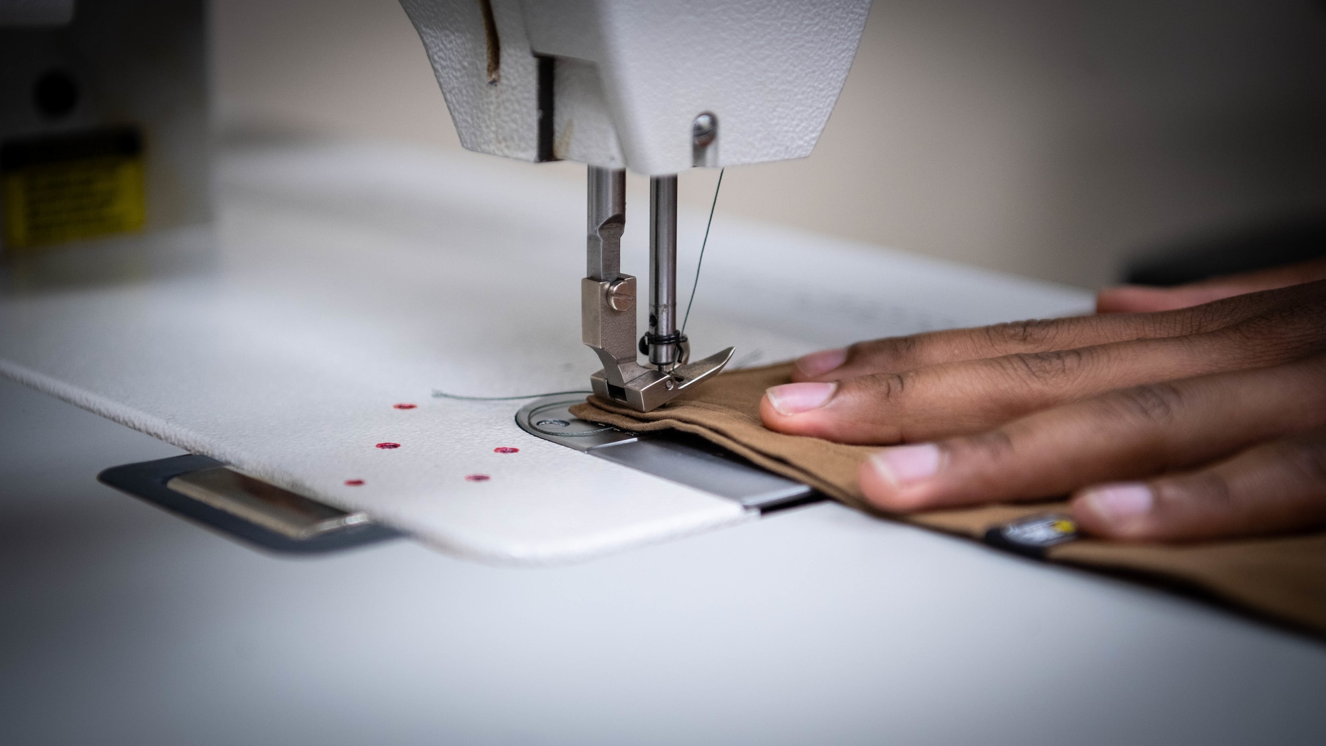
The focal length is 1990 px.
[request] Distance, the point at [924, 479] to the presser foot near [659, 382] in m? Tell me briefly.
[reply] Around 0.067 m, point to point.
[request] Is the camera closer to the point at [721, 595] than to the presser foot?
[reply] Yes
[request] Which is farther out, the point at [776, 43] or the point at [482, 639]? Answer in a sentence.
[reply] The point at [776, 43] lies farther out.
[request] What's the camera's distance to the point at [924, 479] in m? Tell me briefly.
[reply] Around 0.325 m.
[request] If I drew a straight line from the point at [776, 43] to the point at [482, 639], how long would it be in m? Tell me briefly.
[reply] Close to 0.121 m.
